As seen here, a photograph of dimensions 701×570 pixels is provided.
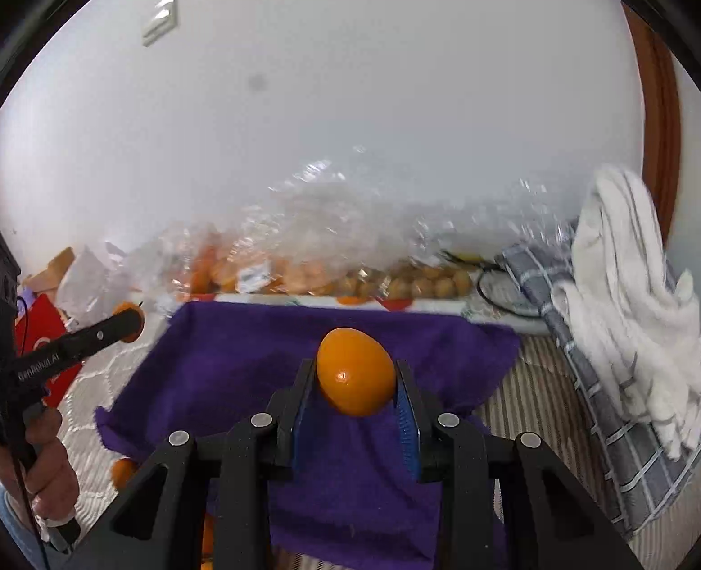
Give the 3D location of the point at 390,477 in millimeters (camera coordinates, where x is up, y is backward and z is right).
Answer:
(-132, -156, 27)

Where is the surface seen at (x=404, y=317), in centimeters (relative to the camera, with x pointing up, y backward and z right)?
(-3.0, -24.7, 4.9)

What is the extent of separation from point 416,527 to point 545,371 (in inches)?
7.14

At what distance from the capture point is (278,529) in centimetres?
13.0

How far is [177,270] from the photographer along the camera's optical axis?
366 mm

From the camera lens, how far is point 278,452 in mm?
64

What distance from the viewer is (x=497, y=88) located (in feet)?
0.82

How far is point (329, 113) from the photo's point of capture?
0.31 metres

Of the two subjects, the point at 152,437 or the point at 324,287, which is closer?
the point at 152,437

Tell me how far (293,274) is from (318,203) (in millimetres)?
94

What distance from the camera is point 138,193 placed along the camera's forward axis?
0.43m

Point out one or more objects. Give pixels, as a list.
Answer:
- grey checked cloth [588, 382]
- white towel [633, 315]

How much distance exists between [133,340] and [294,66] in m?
0.36

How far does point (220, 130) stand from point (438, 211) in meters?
0.34

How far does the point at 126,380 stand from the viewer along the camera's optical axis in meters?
0.27

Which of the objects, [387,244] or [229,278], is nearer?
[387,244]

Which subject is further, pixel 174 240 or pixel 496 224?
pixel 174 240

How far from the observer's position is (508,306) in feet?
0.81
